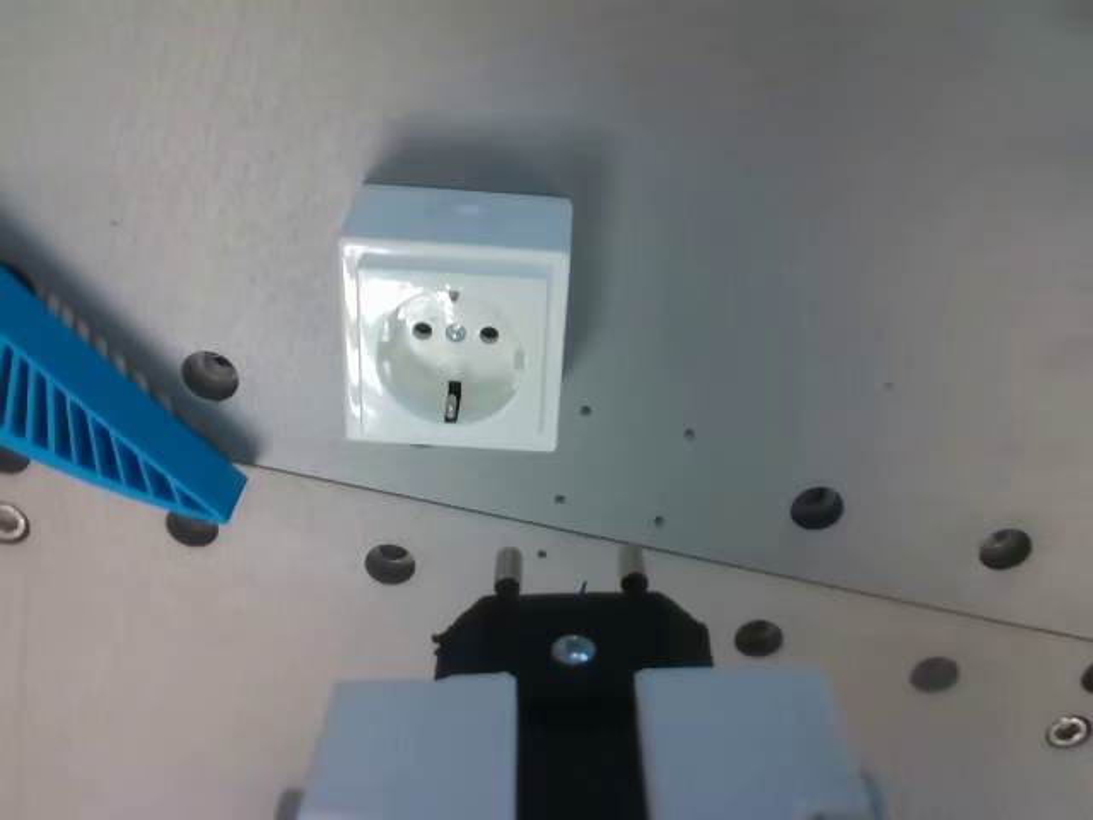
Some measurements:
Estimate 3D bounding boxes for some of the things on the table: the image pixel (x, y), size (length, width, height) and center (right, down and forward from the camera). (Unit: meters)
white power socket: [455, 306], [0.061, 0.059, 0.051], [-0.024, -0.029, 0.301] m

